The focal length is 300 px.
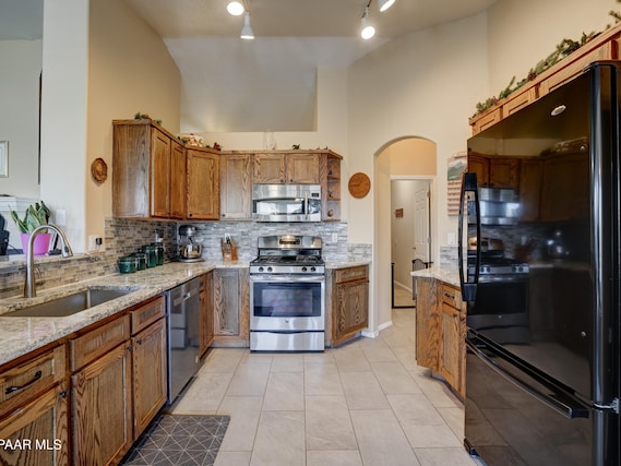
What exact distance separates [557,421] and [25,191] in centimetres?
402

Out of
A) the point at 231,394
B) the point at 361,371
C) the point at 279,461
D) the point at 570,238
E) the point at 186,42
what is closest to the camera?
the point at 570,238

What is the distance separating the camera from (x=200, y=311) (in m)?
2.88

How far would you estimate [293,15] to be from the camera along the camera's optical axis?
3062mm

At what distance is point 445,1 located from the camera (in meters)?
2.88

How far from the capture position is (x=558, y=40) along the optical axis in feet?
7.27

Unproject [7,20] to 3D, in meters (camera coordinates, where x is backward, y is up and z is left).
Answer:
(-2.60, 1.87, 2.67)

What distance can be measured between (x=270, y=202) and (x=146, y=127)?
151 centimetres

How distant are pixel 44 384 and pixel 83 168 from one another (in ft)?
5.54

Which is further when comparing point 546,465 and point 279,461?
point 279,461

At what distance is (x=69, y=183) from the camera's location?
87.2 inches

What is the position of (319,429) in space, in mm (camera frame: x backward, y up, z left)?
(-2001, -1290, -55)

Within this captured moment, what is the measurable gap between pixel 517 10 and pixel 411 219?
3.81m

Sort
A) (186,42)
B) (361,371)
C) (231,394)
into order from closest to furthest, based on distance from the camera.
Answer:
1. (231,394)
2. (361,371)
3. (186,42)

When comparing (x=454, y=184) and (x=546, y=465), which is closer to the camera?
(x=546, y=465)

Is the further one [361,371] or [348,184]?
[348,184]

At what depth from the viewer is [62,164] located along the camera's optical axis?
2212 millimetres

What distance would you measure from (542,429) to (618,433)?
10.2 inches

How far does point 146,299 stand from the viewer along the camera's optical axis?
74.5 inches

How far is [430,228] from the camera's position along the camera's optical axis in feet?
16.4

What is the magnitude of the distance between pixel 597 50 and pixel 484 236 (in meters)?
1.00

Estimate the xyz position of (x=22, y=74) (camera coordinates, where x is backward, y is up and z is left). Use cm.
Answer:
(-276, 148, 269)

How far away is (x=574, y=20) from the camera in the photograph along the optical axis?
2110 millimetres
